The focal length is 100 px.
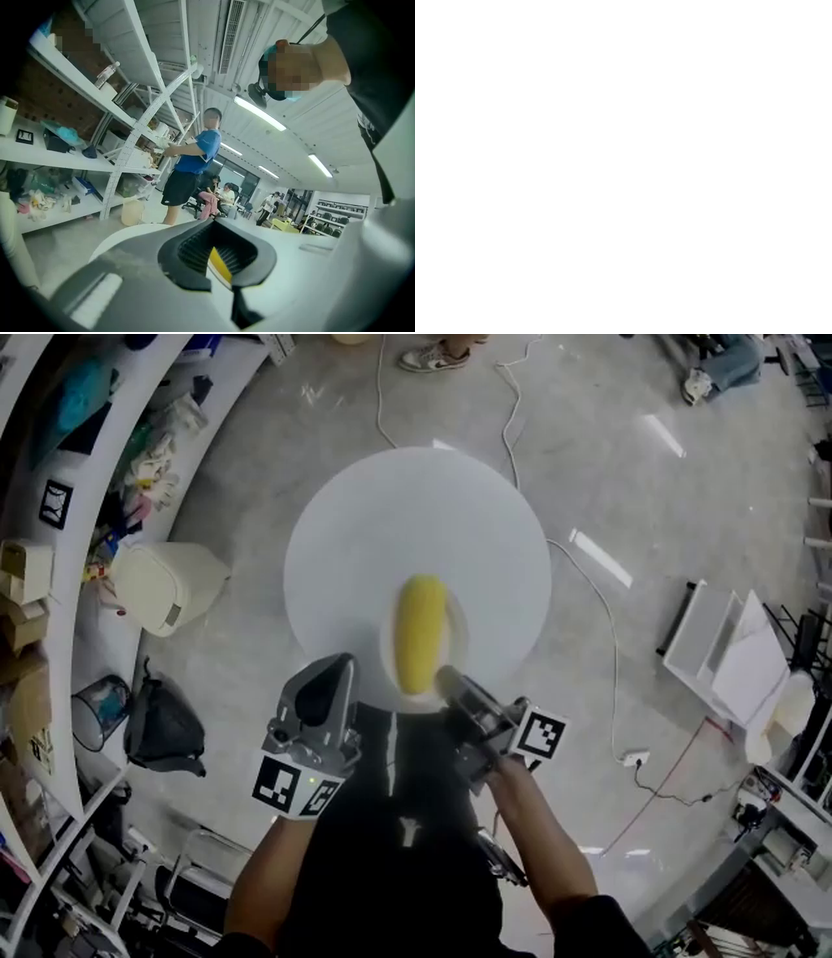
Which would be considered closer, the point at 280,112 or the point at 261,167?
the point at 280,112

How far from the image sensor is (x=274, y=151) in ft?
9.822

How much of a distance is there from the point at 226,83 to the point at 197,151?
1.956 m

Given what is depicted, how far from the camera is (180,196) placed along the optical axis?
85.6cm

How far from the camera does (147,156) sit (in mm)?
1067

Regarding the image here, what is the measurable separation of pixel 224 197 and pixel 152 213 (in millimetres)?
1580

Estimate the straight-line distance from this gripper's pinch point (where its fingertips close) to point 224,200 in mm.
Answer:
2240

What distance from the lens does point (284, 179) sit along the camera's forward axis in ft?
13.877

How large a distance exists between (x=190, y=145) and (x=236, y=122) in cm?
254.2

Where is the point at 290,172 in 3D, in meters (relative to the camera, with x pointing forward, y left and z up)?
(3.585, -3.521, -0.209)

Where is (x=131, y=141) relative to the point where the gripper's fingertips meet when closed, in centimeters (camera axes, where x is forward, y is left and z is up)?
(58.1, 67.8, 27.9)

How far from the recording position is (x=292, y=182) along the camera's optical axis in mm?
3948

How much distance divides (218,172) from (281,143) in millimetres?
2920

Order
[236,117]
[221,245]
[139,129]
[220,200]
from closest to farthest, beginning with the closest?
[221,245] < [139,129] < [220,200] < [236,117]

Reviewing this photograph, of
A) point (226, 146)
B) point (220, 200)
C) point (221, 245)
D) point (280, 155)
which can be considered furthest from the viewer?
point (226, 146)

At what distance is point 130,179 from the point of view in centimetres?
99.2

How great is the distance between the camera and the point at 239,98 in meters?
1.496

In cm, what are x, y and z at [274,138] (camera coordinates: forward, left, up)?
(250.2, -187.3, 84.8)

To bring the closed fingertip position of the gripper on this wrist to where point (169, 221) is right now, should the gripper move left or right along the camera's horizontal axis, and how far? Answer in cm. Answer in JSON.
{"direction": "left", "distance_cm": 41.7}

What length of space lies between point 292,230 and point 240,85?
13.192 ft

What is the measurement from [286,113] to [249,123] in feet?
3.538

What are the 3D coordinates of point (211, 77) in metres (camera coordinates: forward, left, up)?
(1.669, -0.028, 1.962)

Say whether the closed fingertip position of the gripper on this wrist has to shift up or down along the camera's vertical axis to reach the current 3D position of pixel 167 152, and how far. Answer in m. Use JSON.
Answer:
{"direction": "up", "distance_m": 0.186}

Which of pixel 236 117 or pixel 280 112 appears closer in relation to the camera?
pixel 280 112

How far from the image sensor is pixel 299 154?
2.342m

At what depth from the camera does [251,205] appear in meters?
4.453

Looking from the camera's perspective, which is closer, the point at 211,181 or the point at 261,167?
the point at 211,181
